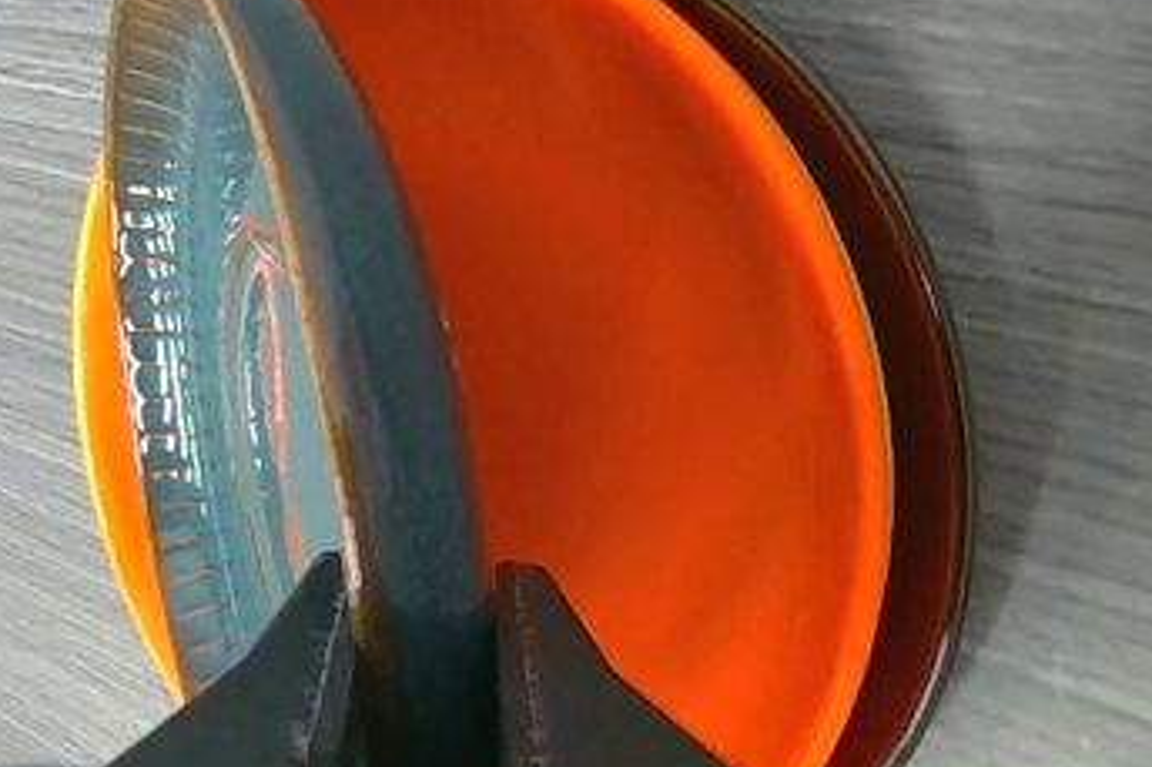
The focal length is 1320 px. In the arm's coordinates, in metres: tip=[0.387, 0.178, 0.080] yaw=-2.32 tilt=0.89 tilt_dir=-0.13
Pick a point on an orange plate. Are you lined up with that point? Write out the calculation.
Orange plate: at (674, 403)
Going straight down, the gripper lands at: (627, 510)
Gap right in the image: about 0.008 m
Gap up in the image: about 0.016 m
Image right, in the arm's axes = (cos(yaw), sin(yaw)) = (cos(-2.32), sin(-2.32)) = (-0.681, -0.732)
Image up, in the arm's axes = (-sin(yaw), cos(yaw)) = (0.732, -0.681)
Move = gap right * image right + gap up * image up = 0.008 * (-0.681, -0.732) + 0.016 * (0.732, -0.681) = (0.006, -0.017) m
New position = tip + move = (0.387, 0.178) + (0.006, -0.017) = (0.393, 0.161) m
Length of the move = sqrt(0.006^2 + (-0.017)^2) = 0.018 m
Lined up (within 0.02 m)? 0.018 < 0.02, so yes
